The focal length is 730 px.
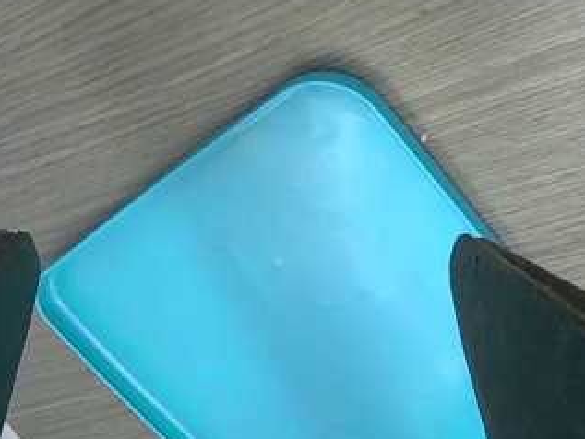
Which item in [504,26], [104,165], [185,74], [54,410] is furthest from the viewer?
[54,410]

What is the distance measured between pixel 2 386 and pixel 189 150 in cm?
15.2

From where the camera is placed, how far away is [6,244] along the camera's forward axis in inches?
5.21

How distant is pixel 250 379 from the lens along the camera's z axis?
0.33m

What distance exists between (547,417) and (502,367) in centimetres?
1.8

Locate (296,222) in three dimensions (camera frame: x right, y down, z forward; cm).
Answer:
(0.1, 0.1, 27.5)

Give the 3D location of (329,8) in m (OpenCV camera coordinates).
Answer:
(0.012, -0.068, 0.229)

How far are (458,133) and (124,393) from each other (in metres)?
0.20

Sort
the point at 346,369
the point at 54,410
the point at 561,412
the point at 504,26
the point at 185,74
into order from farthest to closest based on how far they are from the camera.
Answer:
the point at 54,410 > the point at 346,369 > the point at 185,74 > the point at 504,26 > the point at 561,412

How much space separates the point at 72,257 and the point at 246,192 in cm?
9.1

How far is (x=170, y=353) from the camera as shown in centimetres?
33.0

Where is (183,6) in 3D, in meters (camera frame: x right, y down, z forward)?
(-0.037, -0.072, 0.240)

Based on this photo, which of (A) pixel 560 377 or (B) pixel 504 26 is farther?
(B) pixel 504 26

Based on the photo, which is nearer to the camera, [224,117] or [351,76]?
[351,76]

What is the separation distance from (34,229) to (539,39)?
0.22 m

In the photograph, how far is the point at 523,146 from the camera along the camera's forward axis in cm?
24.0

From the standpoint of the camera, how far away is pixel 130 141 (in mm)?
275

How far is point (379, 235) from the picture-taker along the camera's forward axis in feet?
0.88

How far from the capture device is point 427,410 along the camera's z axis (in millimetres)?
311

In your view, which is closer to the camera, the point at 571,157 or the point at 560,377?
the point at 560,377

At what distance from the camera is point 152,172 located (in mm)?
280

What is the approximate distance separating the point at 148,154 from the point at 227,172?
3.3 cm

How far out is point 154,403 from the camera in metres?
0.35
